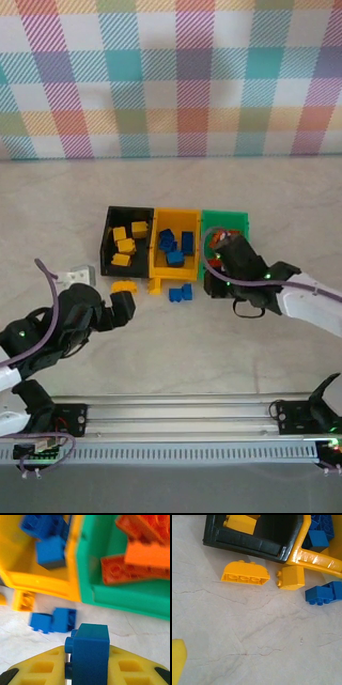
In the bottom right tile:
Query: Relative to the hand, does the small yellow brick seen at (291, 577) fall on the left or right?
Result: Aligning the TCP with the small yellow brick seen at (291, 577) requires a shift to the right.
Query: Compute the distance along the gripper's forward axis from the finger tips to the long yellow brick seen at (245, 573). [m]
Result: Moving straight along its axis, the tool tip reaches the level of the long yellow brick seen at (245, 573) after 0.131 m.
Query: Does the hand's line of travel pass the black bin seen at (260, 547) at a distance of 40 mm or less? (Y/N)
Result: Y
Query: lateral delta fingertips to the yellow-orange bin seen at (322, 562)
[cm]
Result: Centering the tool tip on the yellow-orange bin seen at (322, 562) calls for a sideways translation of 9.1 cm to the right.
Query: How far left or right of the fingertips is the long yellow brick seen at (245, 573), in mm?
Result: Seen from the wrist camera, the long yellow brick seen at (245, 573) is offset from the fingertips by 27 mm to the left.
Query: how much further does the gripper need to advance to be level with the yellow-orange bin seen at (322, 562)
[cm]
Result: The gripper's remaining advance to be level with the yellow-orange bin seen at (322, 562) is 18.3 cm.
